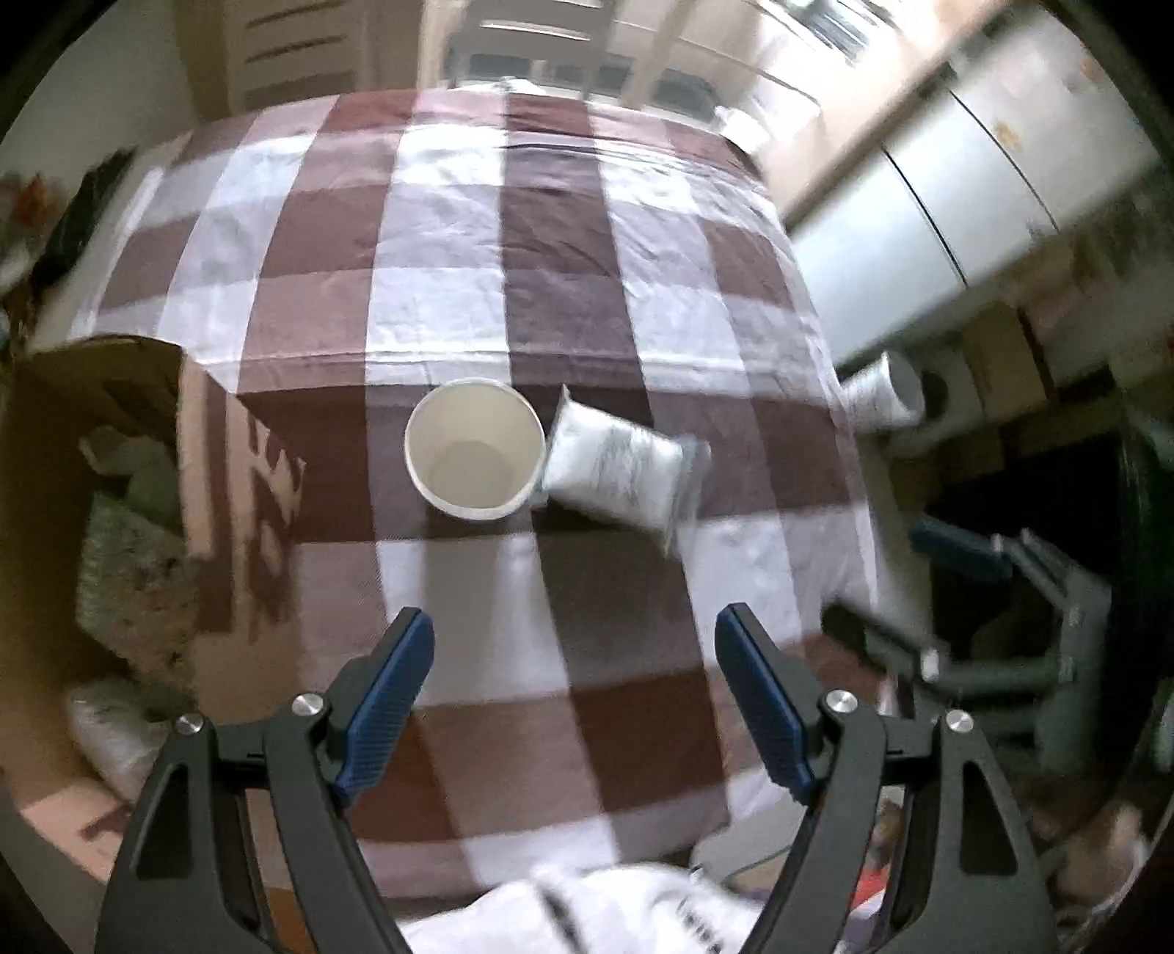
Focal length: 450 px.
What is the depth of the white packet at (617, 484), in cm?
29.5
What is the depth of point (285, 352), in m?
0.264
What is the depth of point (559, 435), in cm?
27.1
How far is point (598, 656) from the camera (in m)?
0.287
